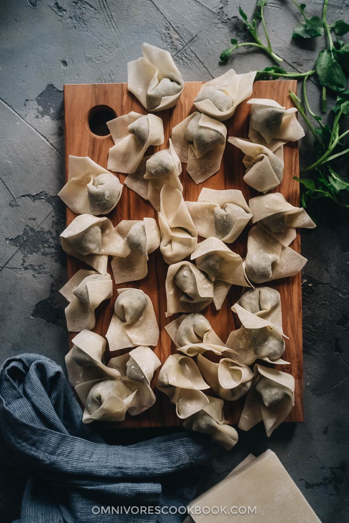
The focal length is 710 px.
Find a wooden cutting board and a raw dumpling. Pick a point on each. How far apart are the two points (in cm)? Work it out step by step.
Wooden cutting board: at (139, 208), depth ≈ 67.6 cm
Raw dumpling: at (175, 226), depth ≈ 66.8 cm
Difference across the image ≈ 3.8 cm
Depth difference = 67.6 − 66.8 = 0.8 cm
Total distance = √(difference across the image² + depth difference²) = √(3.8² + 0.8²) = 3.9 cm
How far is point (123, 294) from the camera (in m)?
0.661
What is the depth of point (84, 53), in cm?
69.9
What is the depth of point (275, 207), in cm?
65.5
